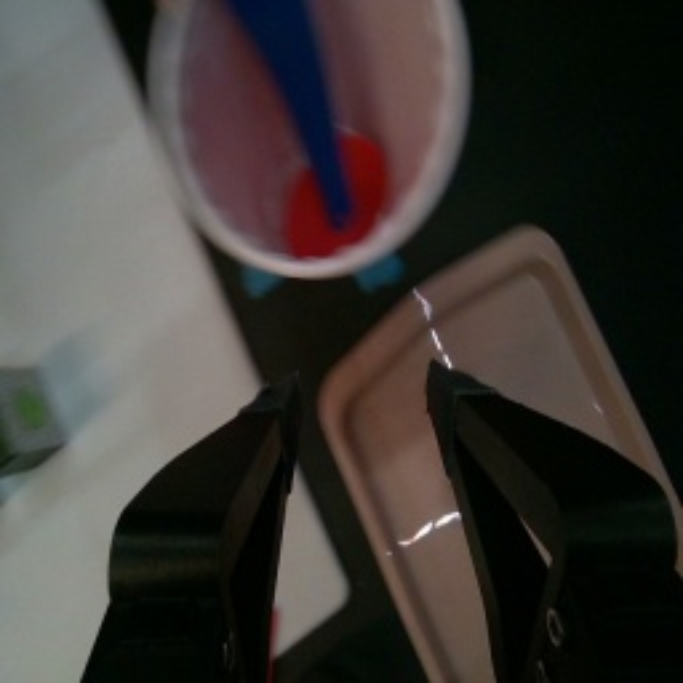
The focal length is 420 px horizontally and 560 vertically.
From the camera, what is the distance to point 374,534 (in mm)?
214

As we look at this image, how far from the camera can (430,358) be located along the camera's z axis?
22.4 cm

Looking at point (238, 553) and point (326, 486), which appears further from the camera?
point (326, 486)

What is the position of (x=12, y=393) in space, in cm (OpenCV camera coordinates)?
(-16.4, 1.9, 20.3)

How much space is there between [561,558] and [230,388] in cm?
18.4

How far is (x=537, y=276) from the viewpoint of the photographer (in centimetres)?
22.4

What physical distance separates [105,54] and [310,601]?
256 mm

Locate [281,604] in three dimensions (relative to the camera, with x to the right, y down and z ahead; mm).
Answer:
(-33, 104, 220)

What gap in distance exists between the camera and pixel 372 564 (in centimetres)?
22.0

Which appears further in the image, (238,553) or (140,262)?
(140,262)

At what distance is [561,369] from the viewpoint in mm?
222

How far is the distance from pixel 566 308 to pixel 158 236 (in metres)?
0.224

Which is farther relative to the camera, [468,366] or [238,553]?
[468,366]

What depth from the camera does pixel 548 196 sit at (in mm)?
227

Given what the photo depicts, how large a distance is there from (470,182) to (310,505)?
0.158m

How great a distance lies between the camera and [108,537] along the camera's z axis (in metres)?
0.223

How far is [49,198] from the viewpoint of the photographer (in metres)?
0.234
